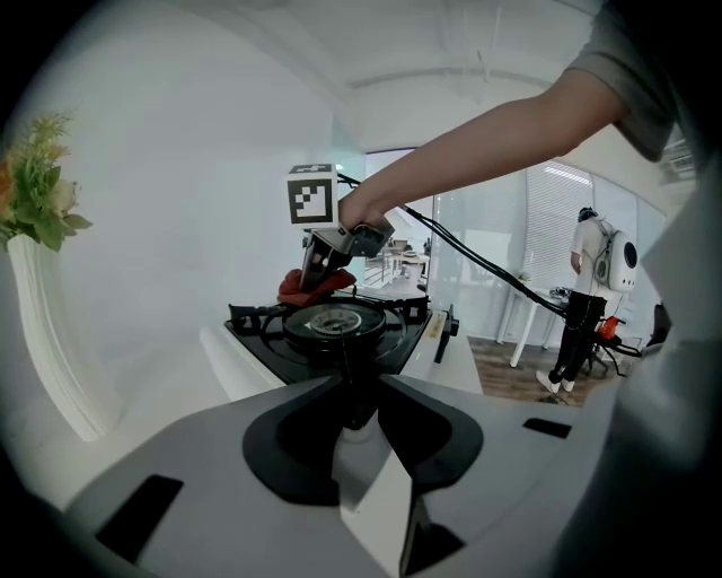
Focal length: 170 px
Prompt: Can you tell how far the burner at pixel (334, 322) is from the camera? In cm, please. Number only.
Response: 22

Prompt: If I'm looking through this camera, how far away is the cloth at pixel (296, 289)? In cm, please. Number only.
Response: 29

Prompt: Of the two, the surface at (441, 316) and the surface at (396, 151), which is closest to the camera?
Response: surface at (441, 316)

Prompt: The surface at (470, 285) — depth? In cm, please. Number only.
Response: 211

